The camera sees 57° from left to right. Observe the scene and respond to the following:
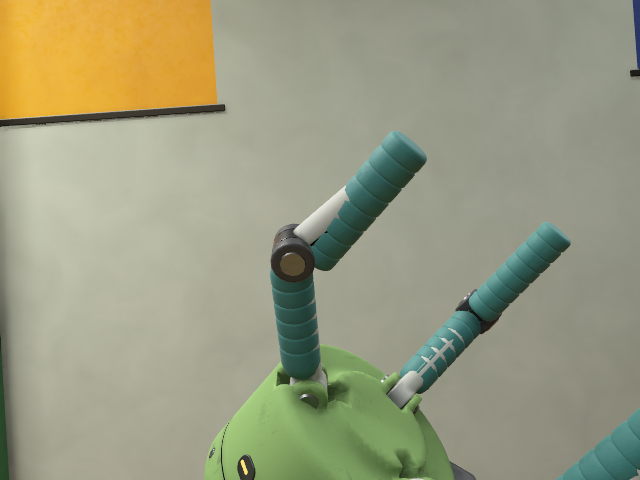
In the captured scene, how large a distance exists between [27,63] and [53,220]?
741 mm

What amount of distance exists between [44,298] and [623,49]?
9.520 ft

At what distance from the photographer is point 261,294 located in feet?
8.984

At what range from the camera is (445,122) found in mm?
2733

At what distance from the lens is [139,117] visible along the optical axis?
275.4cm

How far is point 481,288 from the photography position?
25.4 centimetres

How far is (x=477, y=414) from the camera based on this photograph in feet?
8.920

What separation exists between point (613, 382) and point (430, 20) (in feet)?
6.092

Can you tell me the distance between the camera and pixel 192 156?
2.749 metres

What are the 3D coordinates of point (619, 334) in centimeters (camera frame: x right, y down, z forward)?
(136.7, 43.1, 271.3)

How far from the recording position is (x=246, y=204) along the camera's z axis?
9.000 ft

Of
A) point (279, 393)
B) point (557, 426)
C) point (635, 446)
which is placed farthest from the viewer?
point (557, 426)

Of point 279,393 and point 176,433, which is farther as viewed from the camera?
point 176,433

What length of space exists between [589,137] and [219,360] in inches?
78.05

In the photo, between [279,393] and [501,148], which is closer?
[279,393]

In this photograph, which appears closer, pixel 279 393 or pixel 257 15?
pixel 279 393

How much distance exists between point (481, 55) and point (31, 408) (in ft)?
8.656

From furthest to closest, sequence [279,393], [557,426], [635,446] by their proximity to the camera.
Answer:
[557,426], [279,393], [635,446]

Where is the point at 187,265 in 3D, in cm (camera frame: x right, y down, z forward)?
(-61.2, 11.8, 274.4)

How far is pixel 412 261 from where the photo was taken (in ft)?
8.955

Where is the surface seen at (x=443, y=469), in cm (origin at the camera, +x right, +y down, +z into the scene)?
(4.7, 8.8, 22.7)

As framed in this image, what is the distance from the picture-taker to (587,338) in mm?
2715

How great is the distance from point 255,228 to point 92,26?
120.7 cm
